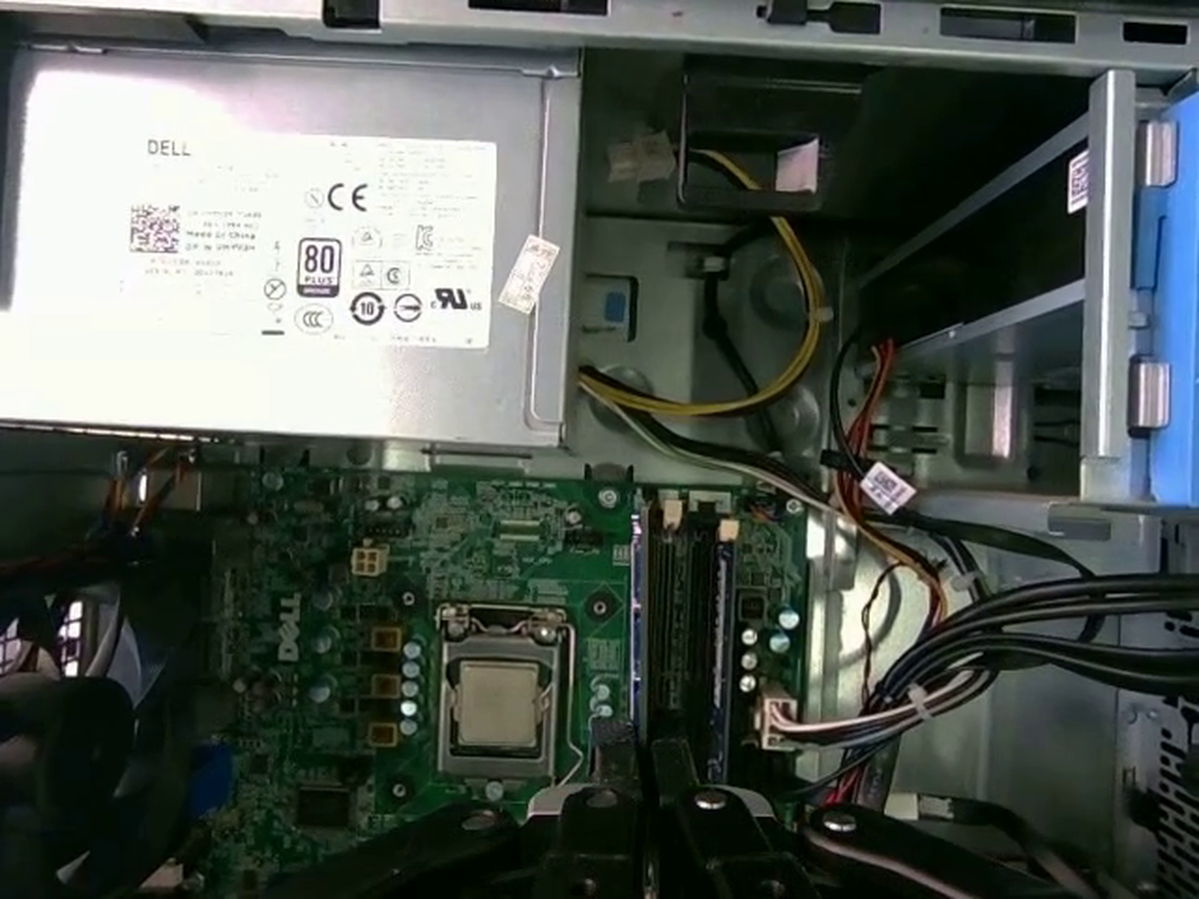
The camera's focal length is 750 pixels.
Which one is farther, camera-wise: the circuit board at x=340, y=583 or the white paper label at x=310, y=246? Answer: circuit board
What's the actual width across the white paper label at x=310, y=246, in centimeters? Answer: 4.1
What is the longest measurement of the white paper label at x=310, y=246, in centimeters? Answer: 8.3
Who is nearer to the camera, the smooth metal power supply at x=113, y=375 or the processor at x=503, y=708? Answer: smooth metal power supply
